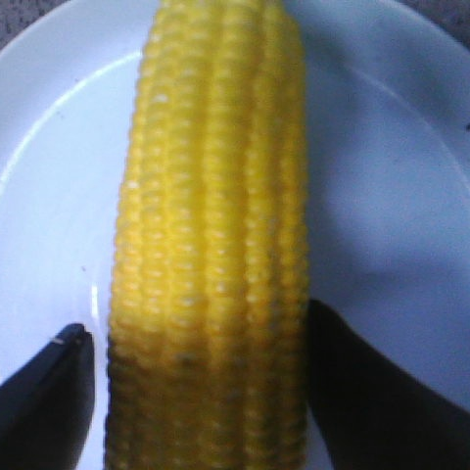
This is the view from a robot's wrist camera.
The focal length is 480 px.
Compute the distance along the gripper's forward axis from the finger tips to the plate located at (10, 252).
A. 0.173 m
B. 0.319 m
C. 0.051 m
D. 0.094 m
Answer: C
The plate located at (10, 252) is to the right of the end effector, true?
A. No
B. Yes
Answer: A
